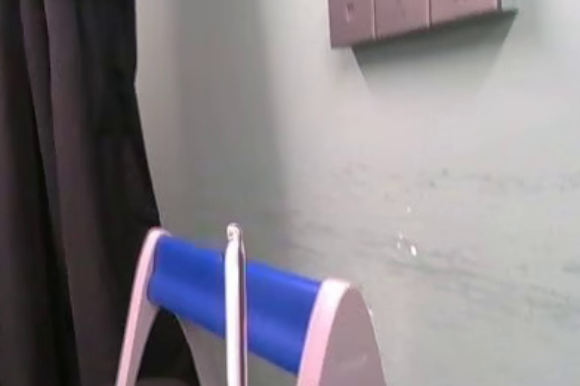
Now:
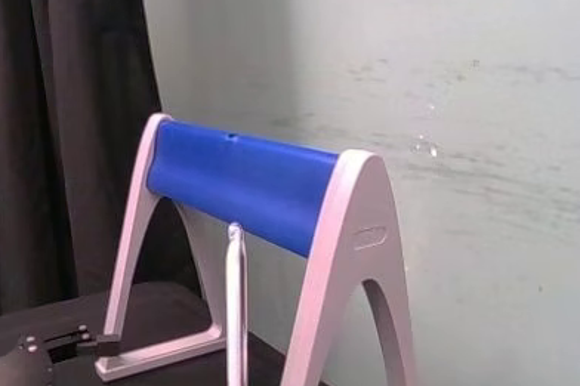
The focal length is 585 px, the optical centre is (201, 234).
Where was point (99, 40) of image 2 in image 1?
[98, 146]
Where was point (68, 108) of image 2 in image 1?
[69, 210]
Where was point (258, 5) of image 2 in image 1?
[245, 111]
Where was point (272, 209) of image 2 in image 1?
[264, 328]
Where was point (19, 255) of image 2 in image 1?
[20, 350]
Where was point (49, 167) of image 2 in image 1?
[50, 264]
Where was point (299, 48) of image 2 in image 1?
[284, 151]
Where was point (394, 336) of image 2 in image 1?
out of view
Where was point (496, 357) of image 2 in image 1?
out of view
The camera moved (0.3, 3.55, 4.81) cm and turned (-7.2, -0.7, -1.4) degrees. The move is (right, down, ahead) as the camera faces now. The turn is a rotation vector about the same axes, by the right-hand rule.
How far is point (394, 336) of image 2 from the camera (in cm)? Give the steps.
Match in image 1: out of view, so can't triangulate
Depth by eye ~ 40.1 cm
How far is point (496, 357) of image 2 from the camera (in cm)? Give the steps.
Match in image 1: out of view, so can't triangulate
Depth by eye ~ 72.5 cm
